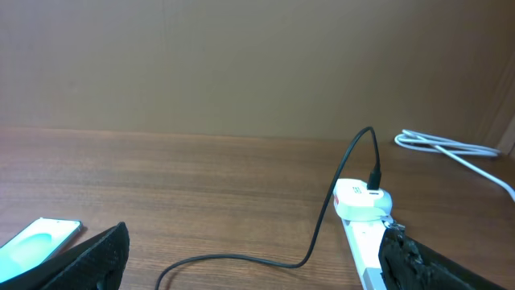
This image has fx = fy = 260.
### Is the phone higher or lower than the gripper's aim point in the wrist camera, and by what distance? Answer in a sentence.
The up/down move of the end effector in its own frame that lines it up with the phone is 6.7 inches down.

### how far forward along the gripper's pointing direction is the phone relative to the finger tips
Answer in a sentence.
The axial distance from the jaws to the phone is 6.4 inches.

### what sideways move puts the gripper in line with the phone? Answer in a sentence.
The left-right offset of the phone with respect to the end effector is 10.5 inches left.

